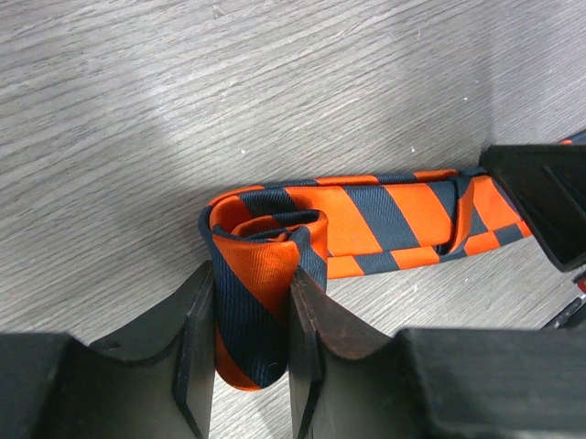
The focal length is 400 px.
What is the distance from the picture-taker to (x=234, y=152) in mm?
160

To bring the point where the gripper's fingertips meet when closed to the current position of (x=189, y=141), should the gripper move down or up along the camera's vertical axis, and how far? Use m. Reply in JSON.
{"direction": "up", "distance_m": 0.049}

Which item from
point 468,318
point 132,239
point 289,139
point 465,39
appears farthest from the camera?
point 468,318

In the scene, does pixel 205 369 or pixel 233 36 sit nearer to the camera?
pixel 205 369

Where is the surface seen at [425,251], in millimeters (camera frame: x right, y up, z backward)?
(73, -18, -228)

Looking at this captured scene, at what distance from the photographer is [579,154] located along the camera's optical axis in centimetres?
20.0

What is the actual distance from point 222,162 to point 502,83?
17.9cm

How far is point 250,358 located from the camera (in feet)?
0.415

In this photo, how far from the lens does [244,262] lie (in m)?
0.120

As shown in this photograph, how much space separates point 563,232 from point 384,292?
0.094 m

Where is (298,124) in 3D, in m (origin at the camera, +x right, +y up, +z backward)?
(0.002, 0.041, -0.172)

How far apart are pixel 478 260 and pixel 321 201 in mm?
151

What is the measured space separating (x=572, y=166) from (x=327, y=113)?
12.5 centimetres

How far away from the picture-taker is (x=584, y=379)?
3.4 cm

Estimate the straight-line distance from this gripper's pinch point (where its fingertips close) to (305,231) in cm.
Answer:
2.7

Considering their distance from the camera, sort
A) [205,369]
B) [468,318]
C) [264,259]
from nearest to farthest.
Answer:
1. [205,369]
2. [264,259]
3. [468,318]

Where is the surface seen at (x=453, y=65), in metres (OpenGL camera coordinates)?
(0.083, 0.080, -0.214)

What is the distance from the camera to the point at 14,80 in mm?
113

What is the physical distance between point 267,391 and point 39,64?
17.9 centimetres

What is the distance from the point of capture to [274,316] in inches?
4.98

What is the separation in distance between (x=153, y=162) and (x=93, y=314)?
0.063m

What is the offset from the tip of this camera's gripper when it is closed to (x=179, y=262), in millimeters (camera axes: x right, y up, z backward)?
(-30, 1, -11)

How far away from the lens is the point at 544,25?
24.5 centimetres

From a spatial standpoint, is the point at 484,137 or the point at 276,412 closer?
the point at 276,412

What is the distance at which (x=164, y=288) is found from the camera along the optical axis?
0.159 m

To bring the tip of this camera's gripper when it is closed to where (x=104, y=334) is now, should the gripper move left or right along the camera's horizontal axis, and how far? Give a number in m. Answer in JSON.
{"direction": "left", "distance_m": 0.057}

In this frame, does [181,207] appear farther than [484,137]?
No
